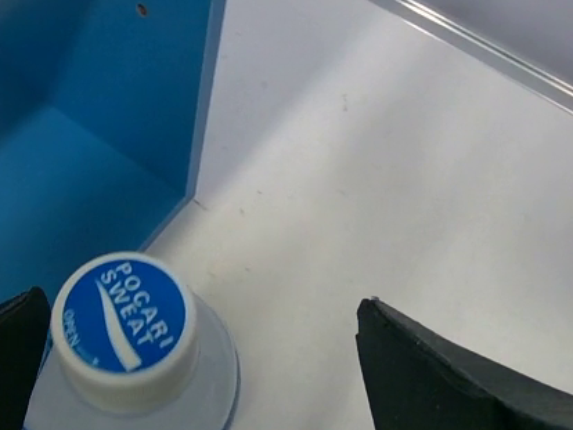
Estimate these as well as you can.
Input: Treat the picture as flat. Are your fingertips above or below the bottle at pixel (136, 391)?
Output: The fingertips appear above the bottle at pixel (136, 391) in the picture.
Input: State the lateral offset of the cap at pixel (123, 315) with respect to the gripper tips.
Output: Maybe 0.5 inches to the left.
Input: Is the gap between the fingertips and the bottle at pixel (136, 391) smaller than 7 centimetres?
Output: yep
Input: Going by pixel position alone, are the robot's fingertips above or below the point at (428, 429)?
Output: The robot's fingertips appear above the point at (428, 429) in the picture.
